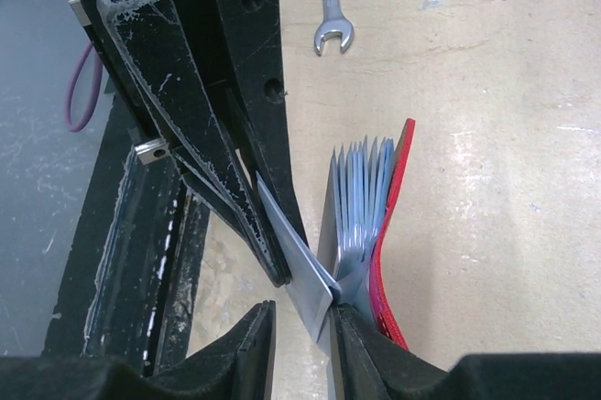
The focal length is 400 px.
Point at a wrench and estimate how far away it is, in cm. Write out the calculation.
Position in the image: (336, 27)
Edge pixels: (319, 27), (353, 27)
Apparent span = 353 - 319 = 34 px
True span: about 3.1 cm
Distance from the camera = focal length * true span / apparent span = 400 * 3.1 / 34 = 36.5 cm
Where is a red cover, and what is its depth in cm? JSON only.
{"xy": [382, 312], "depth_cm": 12.7}
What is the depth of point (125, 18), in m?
0.121
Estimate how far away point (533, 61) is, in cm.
26.8
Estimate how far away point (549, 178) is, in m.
0.241
